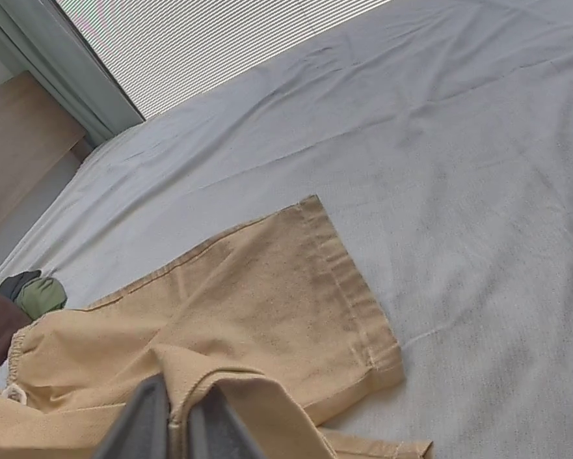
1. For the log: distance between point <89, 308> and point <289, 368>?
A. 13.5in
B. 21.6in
A. 13.5in
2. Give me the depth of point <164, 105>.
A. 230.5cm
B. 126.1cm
B. 126.1cm
